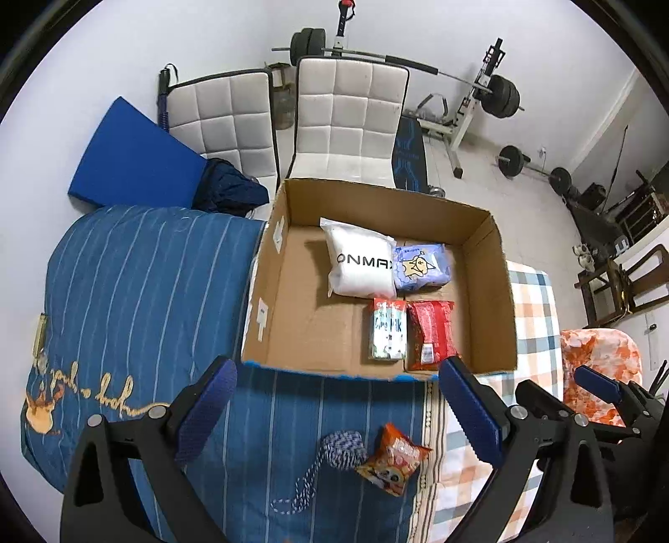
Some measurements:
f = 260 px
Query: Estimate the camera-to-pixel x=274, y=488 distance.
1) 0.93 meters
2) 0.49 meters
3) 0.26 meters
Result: 3) 0.26 meters
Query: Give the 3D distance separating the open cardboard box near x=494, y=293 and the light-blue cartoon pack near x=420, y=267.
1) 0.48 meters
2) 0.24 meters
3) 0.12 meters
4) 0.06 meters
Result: 3) 0.12 meters
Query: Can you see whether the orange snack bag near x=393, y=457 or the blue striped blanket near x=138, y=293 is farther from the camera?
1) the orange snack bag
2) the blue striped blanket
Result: 2) the blue striped blanket
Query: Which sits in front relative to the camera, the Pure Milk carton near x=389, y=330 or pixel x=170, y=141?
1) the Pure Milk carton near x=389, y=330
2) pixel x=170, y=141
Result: 1) the Pure Milk carton near x=389, y=330
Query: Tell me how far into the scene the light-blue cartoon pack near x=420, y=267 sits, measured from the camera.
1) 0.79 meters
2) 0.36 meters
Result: 2) 0.36 meters
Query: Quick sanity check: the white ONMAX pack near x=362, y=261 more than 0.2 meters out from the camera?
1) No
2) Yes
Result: 2) Yes
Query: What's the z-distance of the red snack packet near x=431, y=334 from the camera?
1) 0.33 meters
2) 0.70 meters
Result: 1) 0.33 meters
